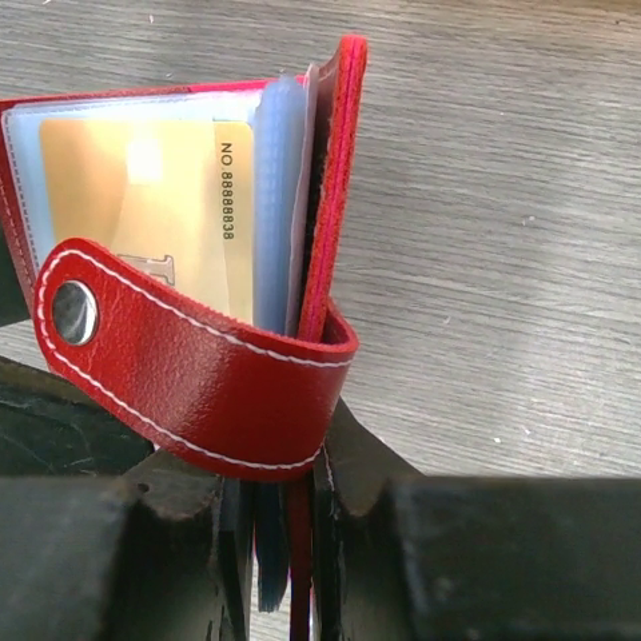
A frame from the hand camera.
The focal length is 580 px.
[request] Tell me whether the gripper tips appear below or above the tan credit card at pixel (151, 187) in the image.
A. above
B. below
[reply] B
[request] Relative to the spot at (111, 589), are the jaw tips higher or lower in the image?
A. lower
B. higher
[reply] B
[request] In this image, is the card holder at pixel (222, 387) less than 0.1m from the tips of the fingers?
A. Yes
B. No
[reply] A
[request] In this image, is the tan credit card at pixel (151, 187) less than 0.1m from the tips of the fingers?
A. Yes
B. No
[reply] A
